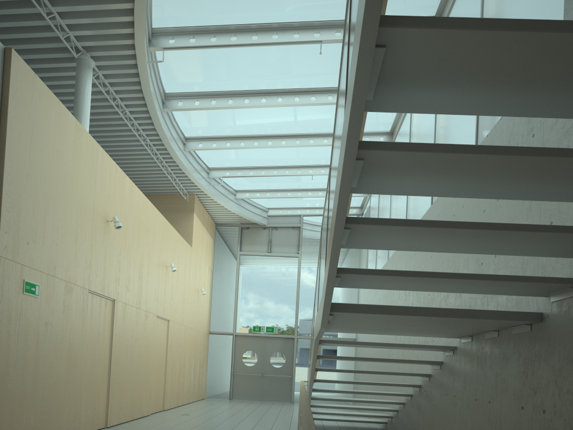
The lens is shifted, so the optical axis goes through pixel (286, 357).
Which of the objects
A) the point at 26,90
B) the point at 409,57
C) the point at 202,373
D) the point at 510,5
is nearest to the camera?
the point at 409,57

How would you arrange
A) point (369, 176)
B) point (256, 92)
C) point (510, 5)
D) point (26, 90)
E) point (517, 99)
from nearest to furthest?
point (517, 99) < point (369, 176) < point (510, 5) < point (26, 90) < point (256, 92)

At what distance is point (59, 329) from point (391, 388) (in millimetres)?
5680

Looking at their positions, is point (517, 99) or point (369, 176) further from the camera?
point (369, 176)

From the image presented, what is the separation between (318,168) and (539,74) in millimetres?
10945

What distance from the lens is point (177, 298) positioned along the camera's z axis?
11209 millimetres

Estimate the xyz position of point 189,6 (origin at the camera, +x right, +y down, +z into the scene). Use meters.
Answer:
(-1.30, -4.71, 6.40)

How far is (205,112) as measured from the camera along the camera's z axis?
30.2 feet

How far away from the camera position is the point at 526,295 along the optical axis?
10.9ft

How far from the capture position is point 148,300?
9.14 meters

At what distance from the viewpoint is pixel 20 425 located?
5.15 m

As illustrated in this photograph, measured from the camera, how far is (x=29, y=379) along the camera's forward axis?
5290 mm

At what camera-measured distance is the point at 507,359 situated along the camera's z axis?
3918mm

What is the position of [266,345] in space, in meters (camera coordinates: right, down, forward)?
(-0.66, -0.39, 15.33)

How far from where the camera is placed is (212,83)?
8.20m

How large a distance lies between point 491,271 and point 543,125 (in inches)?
49.0

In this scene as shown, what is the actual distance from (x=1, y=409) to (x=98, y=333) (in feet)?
8.00

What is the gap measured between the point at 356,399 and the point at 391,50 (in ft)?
21.4

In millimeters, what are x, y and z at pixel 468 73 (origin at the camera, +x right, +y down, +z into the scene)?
(639, -997, 1672)

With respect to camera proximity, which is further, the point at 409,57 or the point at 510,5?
the point at 510,5

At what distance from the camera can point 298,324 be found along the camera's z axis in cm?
1527

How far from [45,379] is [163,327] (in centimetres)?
479

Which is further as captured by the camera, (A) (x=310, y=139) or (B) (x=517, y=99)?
(A) (x=310, y=139)
